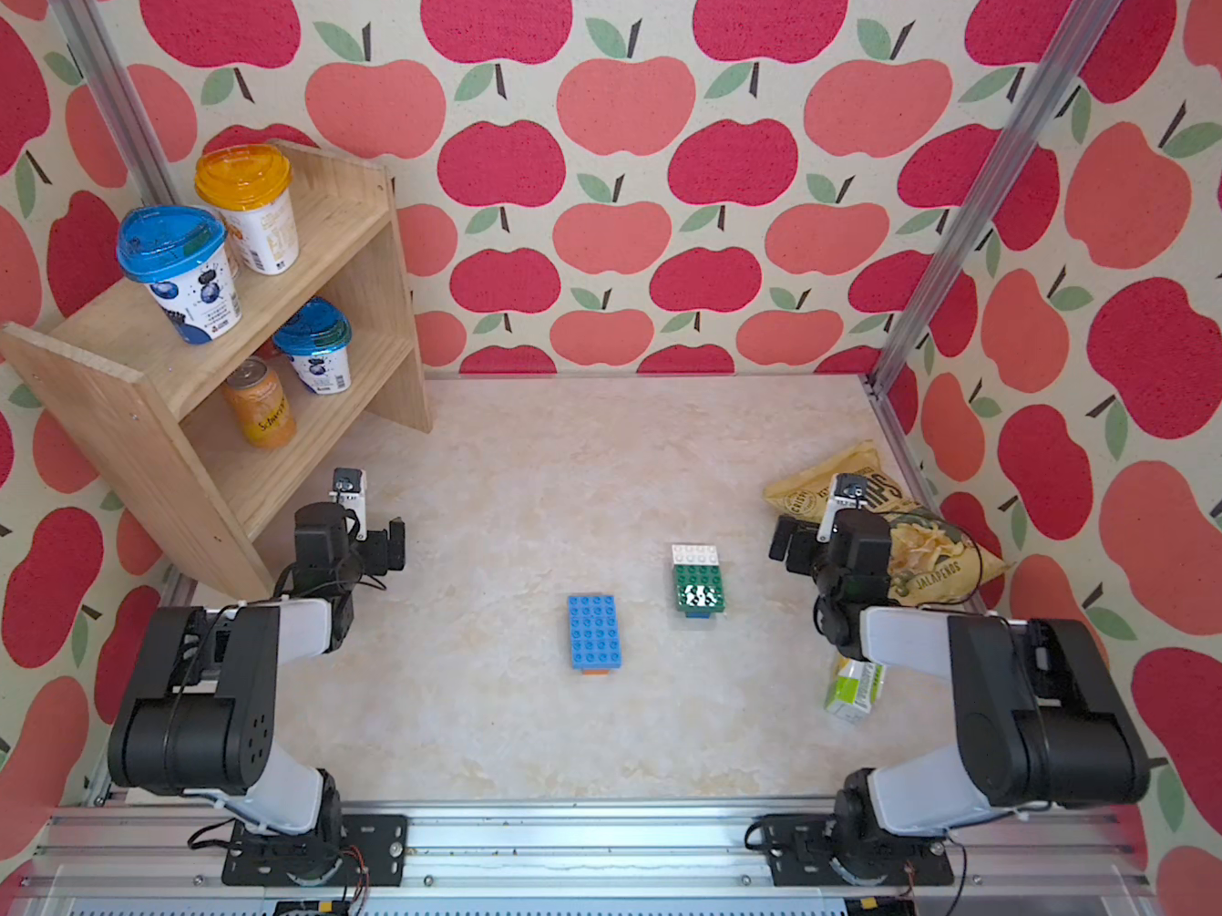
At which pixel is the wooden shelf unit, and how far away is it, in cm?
(260, 337), 68.4 cm
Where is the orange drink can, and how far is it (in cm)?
(261, 406), 79.8 cm
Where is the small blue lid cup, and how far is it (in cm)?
(316, 336), 84.7 cm
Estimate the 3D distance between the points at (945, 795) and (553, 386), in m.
0.840
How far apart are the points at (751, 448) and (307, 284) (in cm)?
76.5
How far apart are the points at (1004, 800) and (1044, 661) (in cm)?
11.4
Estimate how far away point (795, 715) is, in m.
0.855
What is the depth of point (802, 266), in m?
1.104
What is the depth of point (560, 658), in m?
0.903
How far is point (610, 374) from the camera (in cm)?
126.7
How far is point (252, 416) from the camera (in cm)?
80.9
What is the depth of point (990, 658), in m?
0.484
